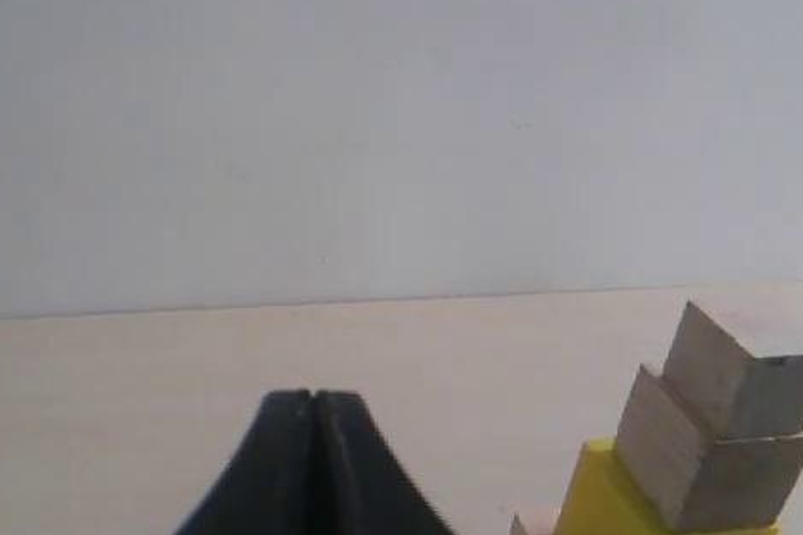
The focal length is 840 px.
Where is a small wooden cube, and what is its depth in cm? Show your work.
Pixel: (752, 370)
Opposite edges: (715, 433), (771, 311)
Size in pixels = sqrt((771 - 715)^2 + (433 - 311)^2) = 134 px
Real size ≈ 5.2 cm
Distance from the camera = focal length * real size / size in pixels = 840 * 5.2 / 134 = 32.6 cm
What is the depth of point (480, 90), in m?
0.670
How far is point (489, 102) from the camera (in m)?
0.677
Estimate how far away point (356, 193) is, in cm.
68.8
